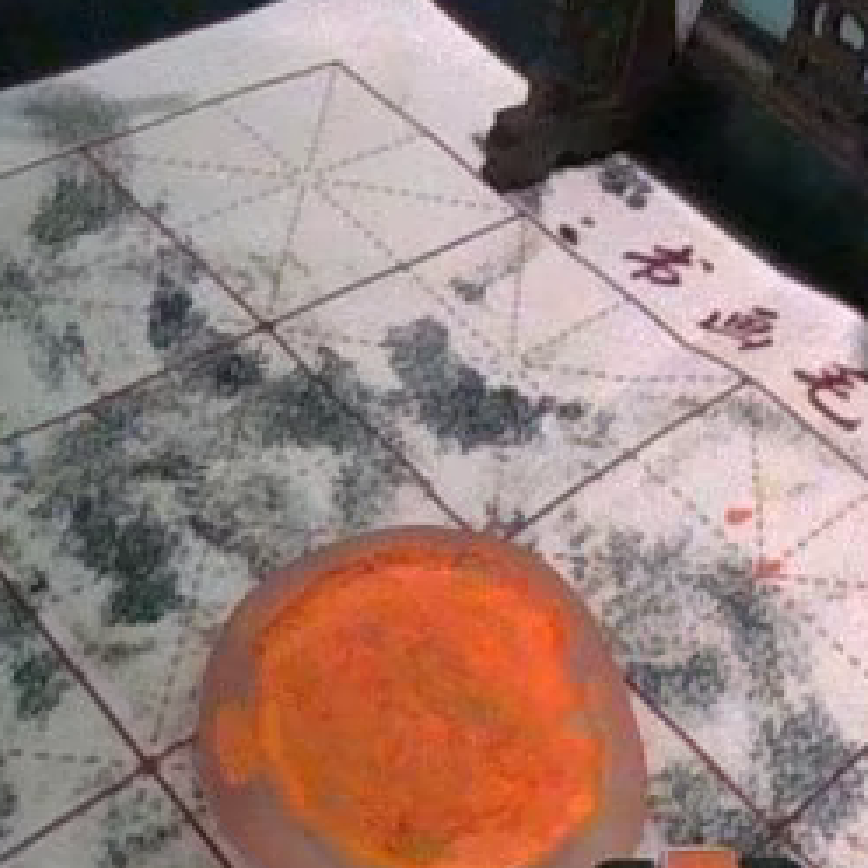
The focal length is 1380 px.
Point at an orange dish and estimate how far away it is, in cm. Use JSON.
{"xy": [418, 729], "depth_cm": 29.6}
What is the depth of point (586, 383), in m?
0.397
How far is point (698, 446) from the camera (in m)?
0.383
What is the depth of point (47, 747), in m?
0.295
